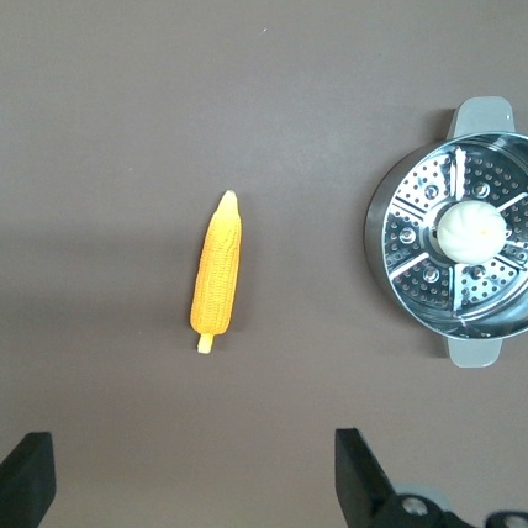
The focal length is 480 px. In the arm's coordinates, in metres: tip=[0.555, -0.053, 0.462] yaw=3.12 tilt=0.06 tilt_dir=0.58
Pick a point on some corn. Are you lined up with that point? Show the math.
Corn: at (217, 274)
Going straight down, the gripper lands at: (231, 262)
Offset right in the picture ~ -0.017 m
Offset up in the picture ~ -0.013 m
Picture right, in the arm's axes = (cos(yaw), sin(yaw)) = (cos(3.12), sin(3.12)) = (-1.000, 0.022)
Picture up, in the arm's axes = (-sin(yaw), cos(yaw)) = (-0.022, -1.000)
Move = offset right * picture right + offset up * picture up = -0.017 * (-1.000, 0.022) + (-0.013) * (-0.022, -1.000) = (0.017, 0.013) m
New position = tip + move = (0.555, -0.053) + (0.017, 0.013) = (0.572, -0.040) m
Distance to move = sqrt(0.017**2 + 0.013**2) = 0.021 m
Lined up (within 0.02 m)? 0.021 >= 0.02, so no
